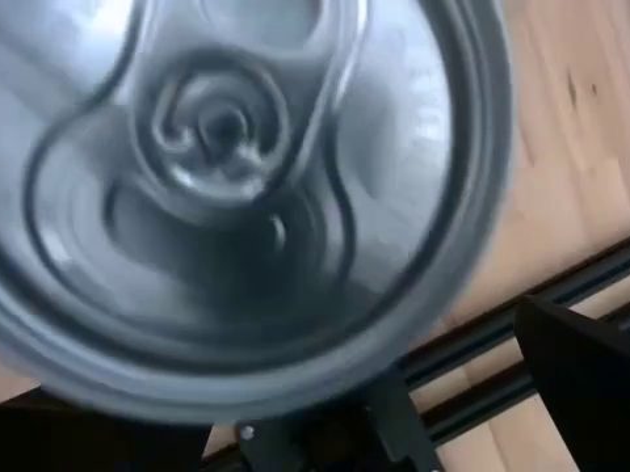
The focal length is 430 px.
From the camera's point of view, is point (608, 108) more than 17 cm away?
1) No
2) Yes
2
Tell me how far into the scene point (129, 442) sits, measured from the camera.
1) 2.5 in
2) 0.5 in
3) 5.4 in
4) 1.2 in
1
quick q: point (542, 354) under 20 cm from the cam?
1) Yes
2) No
1
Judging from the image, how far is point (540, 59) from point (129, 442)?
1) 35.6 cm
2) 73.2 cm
1
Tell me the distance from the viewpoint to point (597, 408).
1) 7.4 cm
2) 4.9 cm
1
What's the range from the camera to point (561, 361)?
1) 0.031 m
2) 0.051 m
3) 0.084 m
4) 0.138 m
3
